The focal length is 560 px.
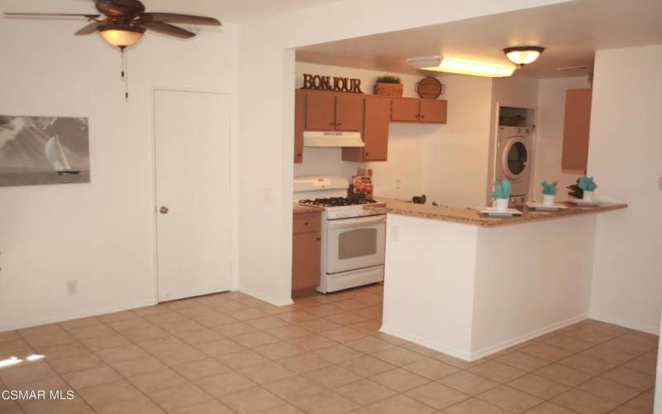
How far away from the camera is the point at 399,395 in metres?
3.59

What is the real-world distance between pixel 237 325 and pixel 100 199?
1.63 metres

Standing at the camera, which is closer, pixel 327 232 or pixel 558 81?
pixel 327 232

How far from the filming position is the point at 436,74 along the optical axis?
23.4ft

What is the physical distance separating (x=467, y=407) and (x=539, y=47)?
116 inches

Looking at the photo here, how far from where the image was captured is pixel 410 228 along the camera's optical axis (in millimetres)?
4504

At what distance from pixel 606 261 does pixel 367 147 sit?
2.75 m

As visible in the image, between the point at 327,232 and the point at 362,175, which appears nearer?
the point at 327,232

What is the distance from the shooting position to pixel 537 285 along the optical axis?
4.67 meters

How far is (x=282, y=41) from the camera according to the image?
5.14 metres

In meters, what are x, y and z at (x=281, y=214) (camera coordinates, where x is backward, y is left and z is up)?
(-5.34, 0.47, -0.07)

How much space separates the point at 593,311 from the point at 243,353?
329 centimetres

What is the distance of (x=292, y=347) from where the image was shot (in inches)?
172

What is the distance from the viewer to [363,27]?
4316mm

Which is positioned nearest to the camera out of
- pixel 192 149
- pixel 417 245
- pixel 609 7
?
pixel 609 7

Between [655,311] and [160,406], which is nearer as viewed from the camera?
[160,406]

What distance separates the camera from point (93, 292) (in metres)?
5.00

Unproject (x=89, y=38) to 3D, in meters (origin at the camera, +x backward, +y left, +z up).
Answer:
(-4.76, 2.04, 1.43)

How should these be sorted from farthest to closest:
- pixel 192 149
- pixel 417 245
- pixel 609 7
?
1. pixel 192 149
2. pixel 417 245
3. pixel 609 7

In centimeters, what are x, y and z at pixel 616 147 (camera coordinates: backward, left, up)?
(-497, -252, 52)

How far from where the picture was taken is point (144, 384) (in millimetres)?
3660

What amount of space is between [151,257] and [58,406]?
2.12 m

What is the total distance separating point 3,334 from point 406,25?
3933 millimetres
